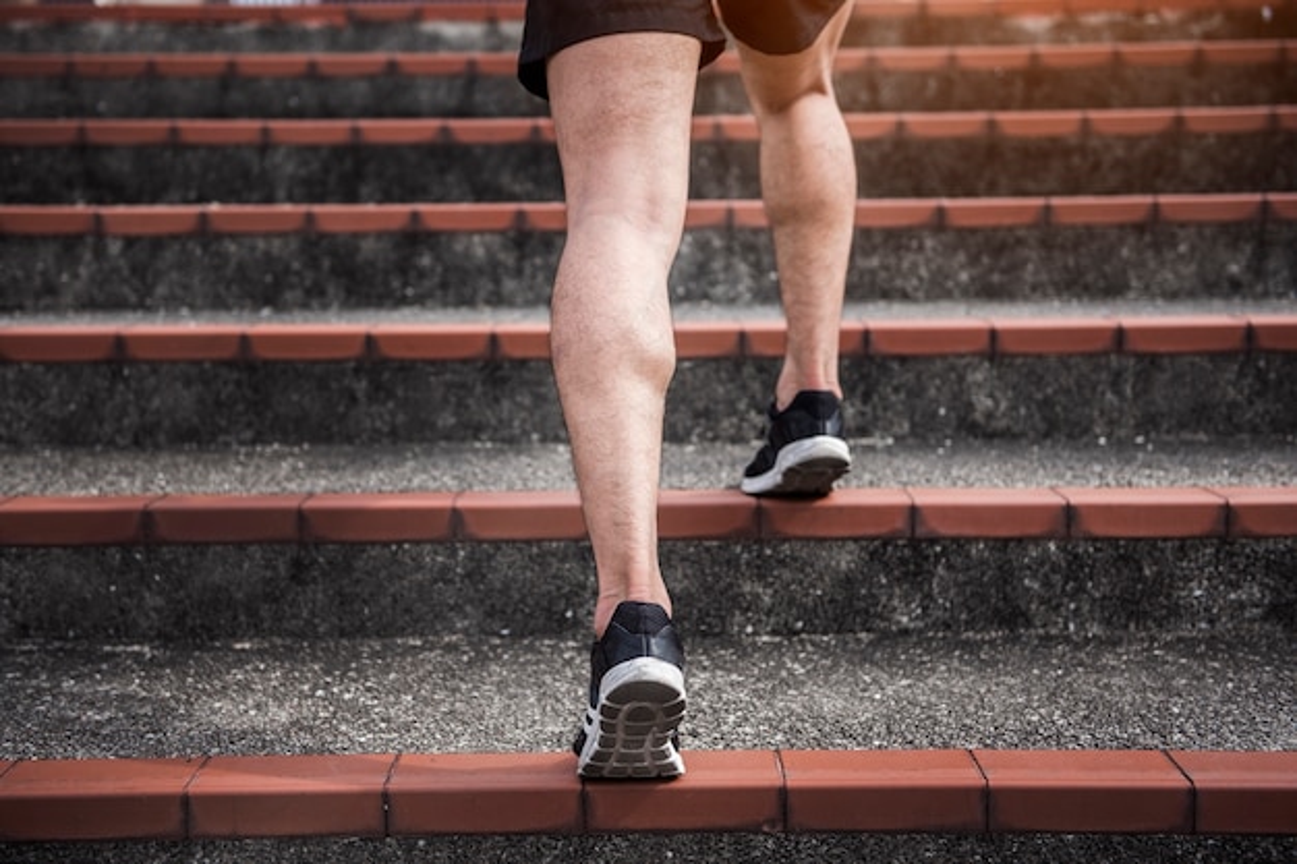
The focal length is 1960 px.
Q1. narrower than 0.21 m, the black sneaker @ (635, 697)? True or false?
A1. True.

